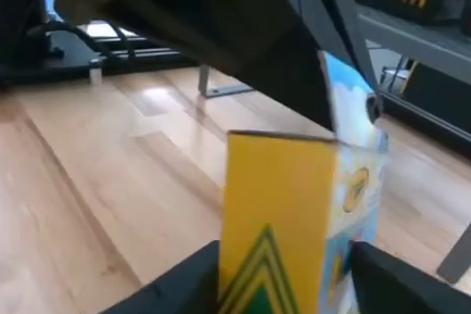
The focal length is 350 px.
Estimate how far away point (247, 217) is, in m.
0.080
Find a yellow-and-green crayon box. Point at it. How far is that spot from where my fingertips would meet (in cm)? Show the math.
Where the fingertips would meet: pixel (295, 254), depth ≈ 10.9 cm
Yellow-and-green crayon box: pixel (304, 180), depth ≈ 7.4 cm
Forward = object depth - fingertip depth = 7.4 - 10.9 = -3.5 cm
Right of the fingertips ≈ -0.2 cm
Down from the fingertips ≈ -2.1 cm
Straight-line distance = √(forward² + right² + down²) = √((-3.5)² + (-0.2)² + (-2.1)²) = 4.1 cm
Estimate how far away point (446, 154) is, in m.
0.411
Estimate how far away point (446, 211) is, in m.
0.318
